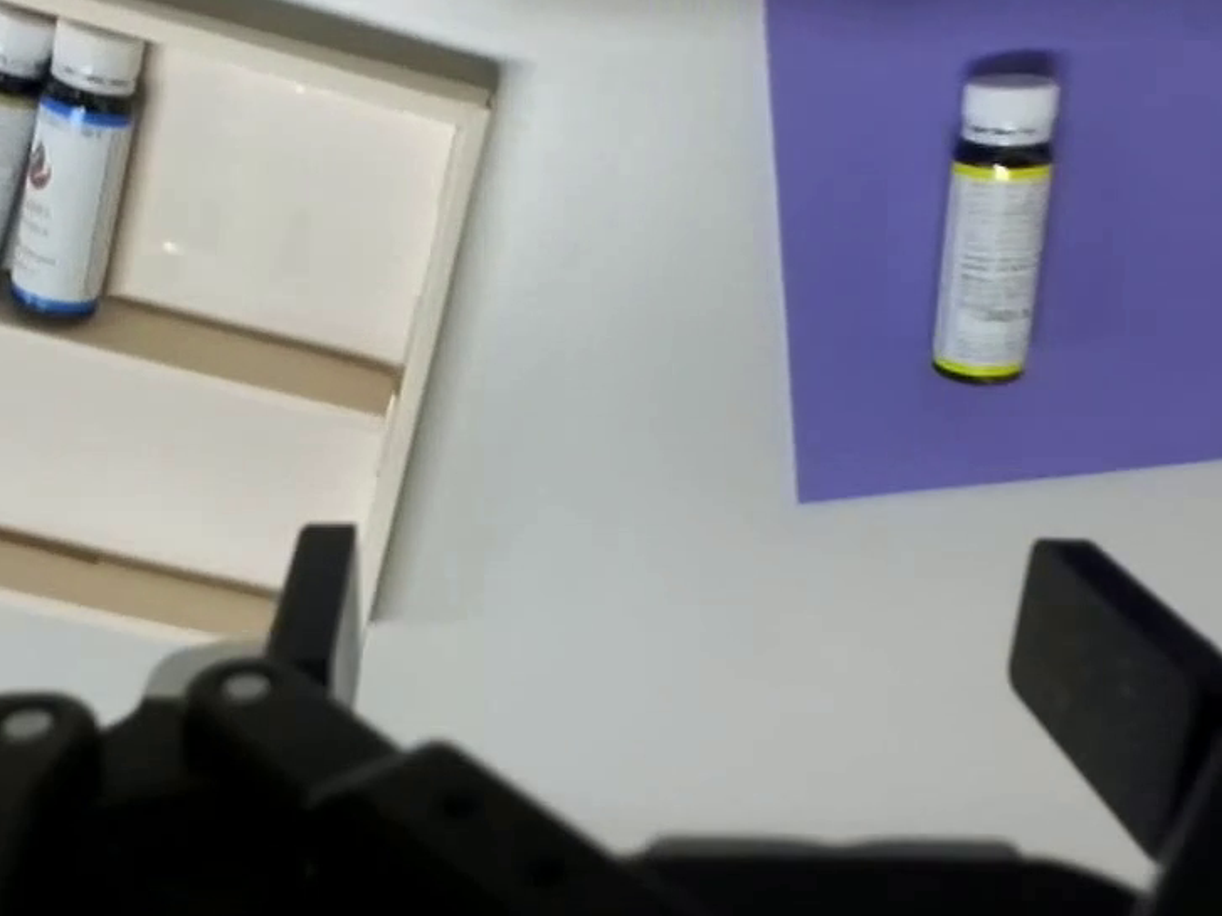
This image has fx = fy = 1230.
To head to the small whitish bottle located at (88, 108), should the light wooden tray located at (88, 469) move down or up in the image? Up.
Is the small whitish bottle located at (88, 108) narrow enough to be grasped by fingers that can open only to 0.01 metres? (Y/N) N.
Holding the camera still, in which sideways direction must the light wooden tray located at (88, 469) be moved to be centred in the image? Right.
